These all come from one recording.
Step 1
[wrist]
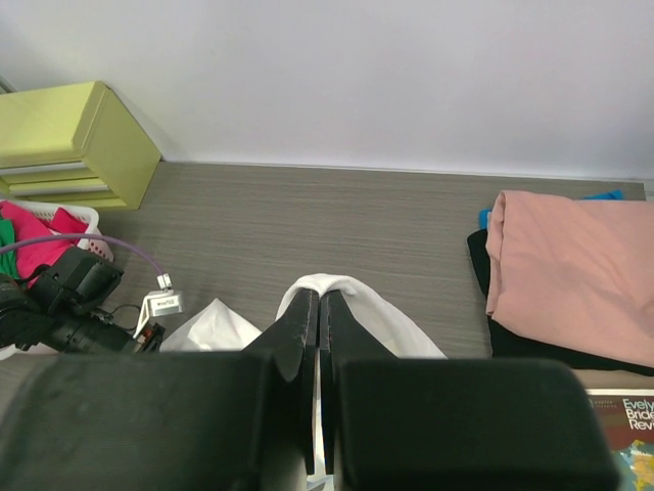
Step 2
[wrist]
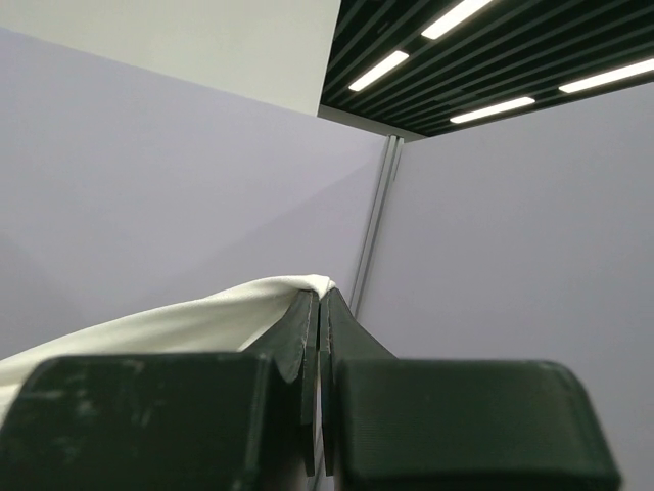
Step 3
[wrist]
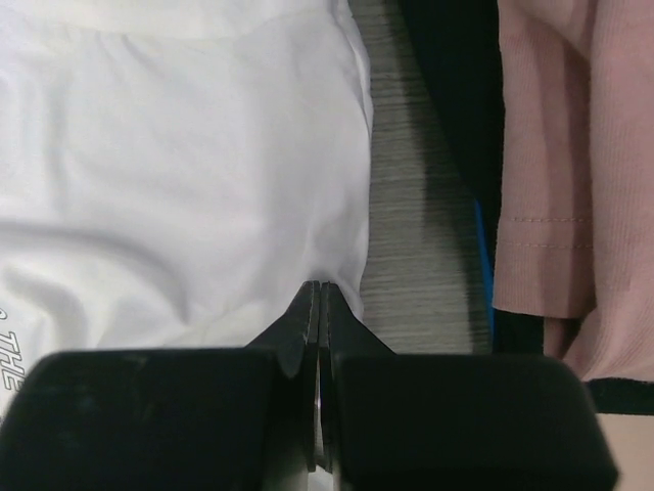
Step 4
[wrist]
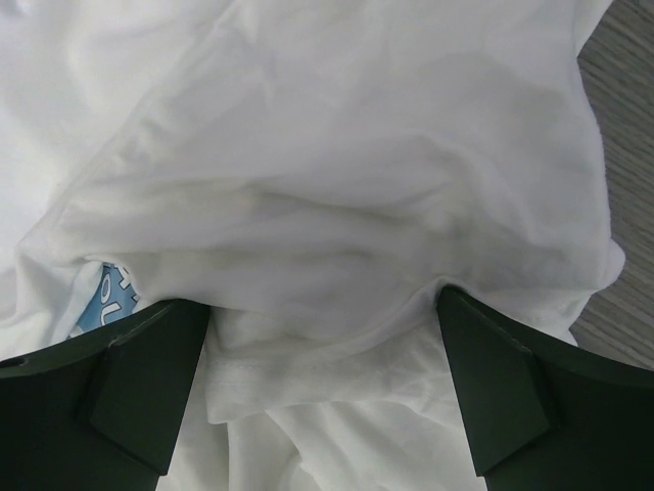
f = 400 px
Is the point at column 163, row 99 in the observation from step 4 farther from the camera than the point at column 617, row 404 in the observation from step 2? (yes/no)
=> no
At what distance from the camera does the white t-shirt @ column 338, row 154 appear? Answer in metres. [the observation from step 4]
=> 0.124
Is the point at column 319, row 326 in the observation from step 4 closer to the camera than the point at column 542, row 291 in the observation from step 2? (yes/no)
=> yes
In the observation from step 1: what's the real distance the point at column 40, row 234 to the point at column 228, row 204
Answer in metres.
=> 0.324
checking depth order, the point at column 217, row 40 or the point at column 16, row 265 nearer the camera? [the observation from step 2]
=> point at column 16, row 265
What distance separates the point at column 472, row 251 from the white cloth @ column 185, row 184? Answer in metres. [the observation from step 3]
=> 0.118
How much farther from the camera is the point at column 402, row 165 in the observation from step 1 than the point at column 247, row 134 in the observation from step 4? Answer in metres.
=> 0.585
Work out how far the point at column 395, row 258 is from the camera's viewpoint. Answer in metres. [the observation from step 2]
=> 0.911
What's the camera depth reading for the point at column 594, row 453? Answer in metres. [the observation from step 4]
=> 0.064
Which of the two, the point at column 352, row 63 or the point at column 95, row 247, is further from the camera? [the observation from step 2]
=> point at column 352, row 63
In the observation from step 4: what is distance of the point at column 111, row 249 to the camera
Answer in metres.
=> 0.128
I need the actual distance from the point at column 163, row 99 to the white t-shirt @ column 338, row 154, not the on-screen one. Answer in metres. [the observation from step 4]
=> 0.058
